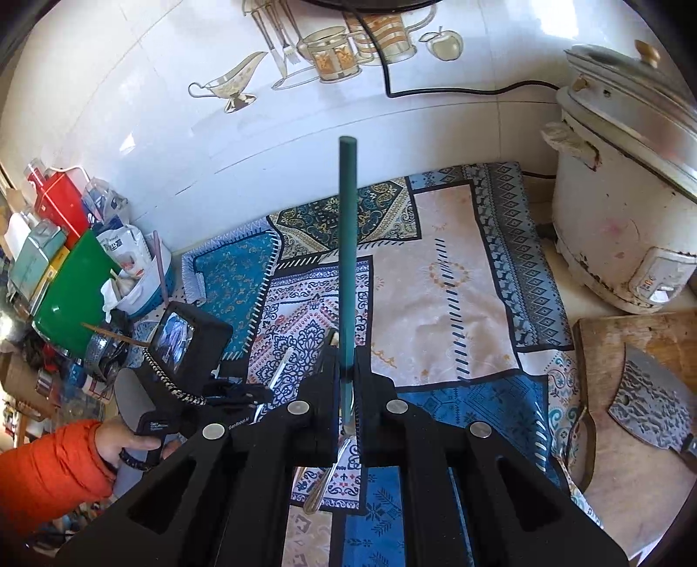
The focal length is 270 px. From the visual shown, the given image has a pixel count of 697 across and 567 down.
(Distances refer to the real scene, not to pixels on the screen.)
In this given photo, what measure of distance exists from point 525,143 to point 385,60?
9.17 inches

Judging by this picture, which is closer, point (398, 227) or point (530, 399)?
point (530, 399)

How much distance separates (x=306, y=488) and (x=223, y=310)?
32.2 cm

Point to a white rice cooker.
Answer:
(619, 209)

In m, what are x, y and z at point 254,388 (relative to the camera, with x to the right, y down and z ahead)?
(-0.103, 0.119, 0.294)

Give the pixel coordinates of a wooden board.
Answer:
(610, 458)

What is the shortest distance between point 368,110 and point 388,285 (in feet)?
0.791

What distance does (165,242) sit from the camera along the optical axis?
0.543 m

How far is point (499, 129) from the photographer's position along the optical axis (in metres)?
0.283

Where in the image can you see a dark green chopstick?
(349,244)

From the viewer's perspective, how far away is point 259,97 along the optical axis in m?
0.291

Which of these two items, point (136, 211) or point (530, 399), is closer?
point (530, 399)

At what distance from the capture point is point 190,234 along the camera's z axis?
20.48 inches

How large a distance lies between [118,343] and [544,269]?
765mm

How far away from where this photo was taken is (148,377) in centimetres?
17.8

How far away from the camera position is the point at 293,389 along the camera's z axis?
1.016 ft

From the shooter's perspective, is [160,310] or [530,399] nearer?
[530,399]

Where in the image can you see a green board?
[74,292]

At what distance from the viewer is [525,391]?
0.199 meters

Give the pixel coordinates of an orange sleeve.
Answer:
(52,467)

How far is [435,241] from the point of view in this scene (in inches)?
14.66

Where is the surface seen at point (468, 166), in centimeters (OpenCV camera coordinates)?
(19.1, -18.2, 34.1)
